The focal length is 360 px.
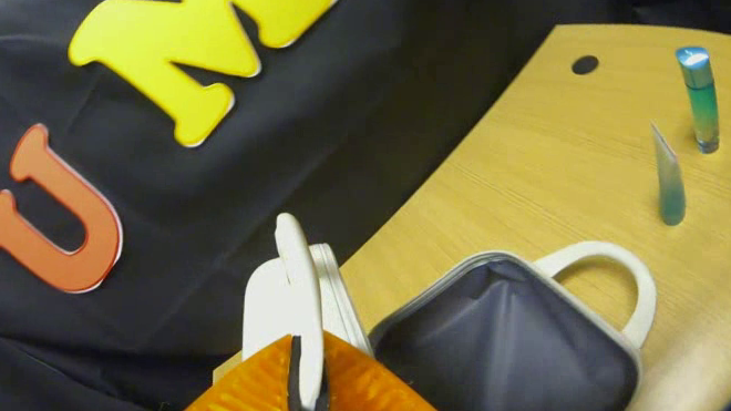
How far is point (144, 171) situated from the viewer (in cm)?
45.9

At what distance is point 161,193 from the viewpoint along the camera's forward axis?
480mm

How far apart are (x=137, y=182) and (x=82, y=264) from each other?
240mm

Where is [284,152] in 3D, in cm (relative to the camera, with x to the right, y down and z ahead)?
(-12.0, -8.9, 50.3)

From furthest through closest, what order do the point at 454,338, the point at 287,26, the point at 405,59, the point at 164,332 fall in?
the point at 164,332 > the point at 405,59 > the point at 287,26 > the point at 454,338

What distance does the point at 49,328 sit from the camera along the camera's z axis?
1.597 feet

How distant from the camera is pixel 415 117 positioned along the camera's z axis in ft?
1.771

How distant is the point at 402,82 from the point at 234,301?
52.1 cm

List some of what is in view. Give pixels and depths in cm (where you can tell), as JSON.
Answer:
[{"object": "flat tube", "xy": [668, 177]}, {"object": "blue-green bottle", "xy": [700, 98]}, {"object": "suitcase", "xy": [506, 341]}, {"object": "wooden table", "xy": [556, 158], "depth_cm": 44.5}]

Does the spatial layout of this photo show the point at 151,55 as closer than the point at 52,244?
Yes

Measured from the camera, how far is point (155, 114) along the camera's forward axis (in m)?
0.429

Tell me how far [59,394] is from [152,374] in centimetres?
25.7

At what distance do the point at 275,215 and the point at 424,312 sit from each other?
29.5cm

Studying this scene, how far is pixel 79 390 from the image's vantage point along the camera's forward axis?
493 mm

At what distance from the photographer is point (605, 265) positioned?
298 millimetres

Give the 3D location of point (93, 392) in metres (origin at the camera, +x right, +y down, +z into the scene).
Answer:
(-0.594, 0.518, 0.516)

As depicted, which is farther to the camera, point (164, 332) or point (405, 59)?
point (164, 332)

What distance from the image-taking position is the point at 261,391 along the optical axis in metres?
0.093
